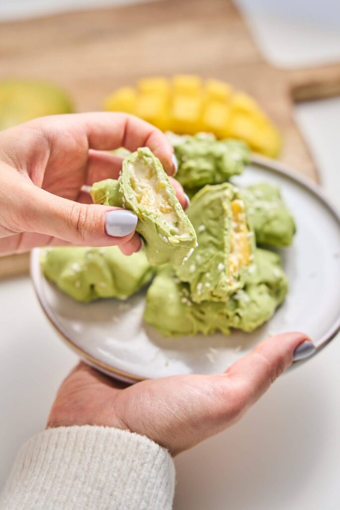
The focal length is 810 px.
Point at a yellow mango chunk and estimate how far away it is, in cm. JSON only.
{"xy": [198, 109], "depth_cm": 52.6}
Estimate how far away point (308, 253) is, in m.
0.435
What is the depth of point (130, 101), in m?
0.532
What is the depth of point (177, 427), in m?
0.370
